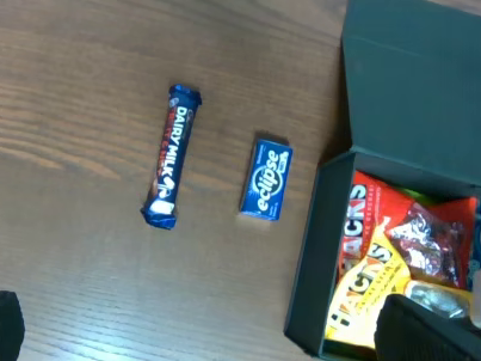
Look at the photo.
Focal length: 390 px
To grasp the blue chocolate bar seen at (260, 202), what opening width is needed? From the image, the width of the blue chocolate bar seen at (260, 202) is estimated at 1.5 in.
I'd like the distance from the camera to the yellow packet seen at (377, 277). The scene depth at the yellow packet seen at (377, 277) is 13.5 in.
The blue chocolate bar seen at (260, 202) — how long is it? The physical length of the blue chocolate bar seen at (260, 202) comes to roughly 3.0 in.
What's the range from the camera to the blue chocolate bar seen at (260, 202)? As far as I can tell, the blue chocolate bar seen at (260, 202) is 15.3 in from the camera.
